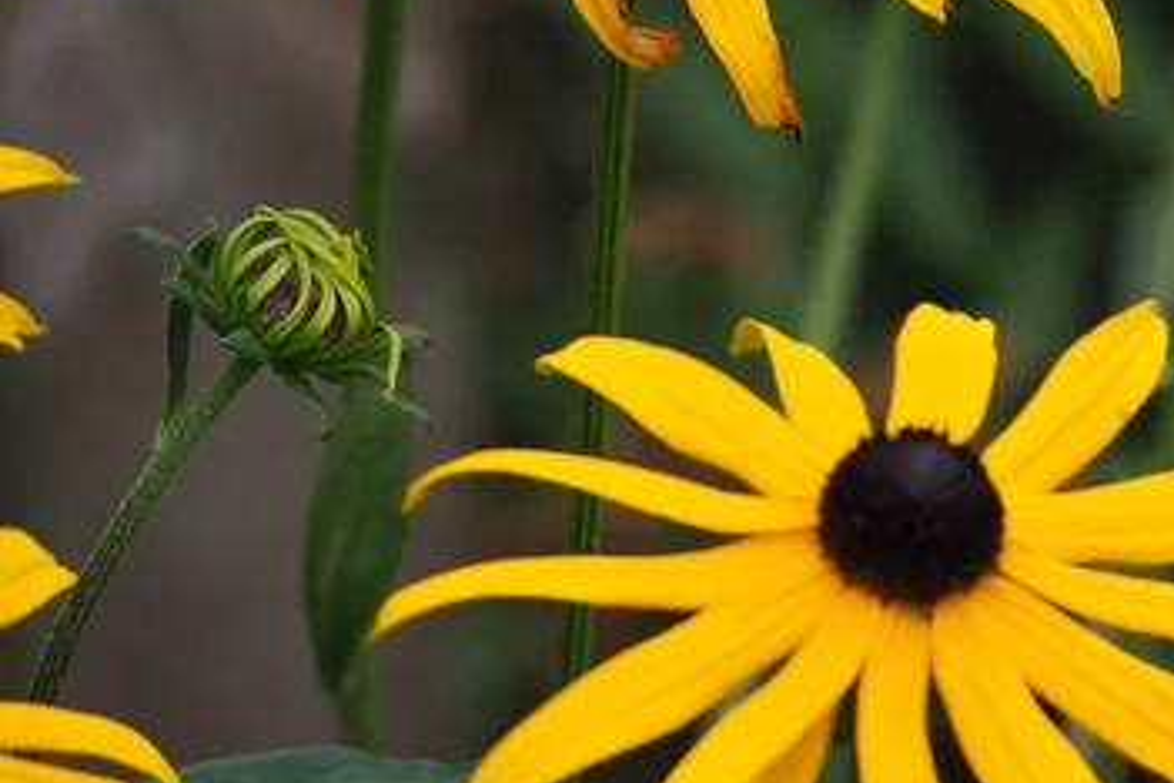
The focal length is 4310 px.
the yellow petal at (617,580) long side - 35 mm
